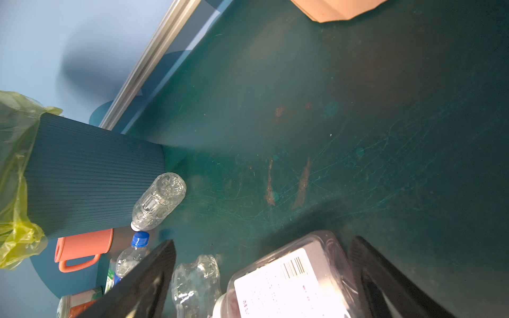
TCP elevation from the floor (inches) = 4
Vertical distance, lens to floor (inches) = 8
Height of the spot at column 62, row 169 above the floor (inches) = 7
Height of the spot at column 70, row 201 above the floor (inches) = 6
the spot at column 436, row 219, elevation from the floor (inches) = 0
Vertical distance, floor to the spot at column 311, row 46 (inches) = 0
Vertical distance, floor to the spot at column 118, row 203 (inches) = 3
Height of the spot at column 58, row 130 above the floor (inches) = 7
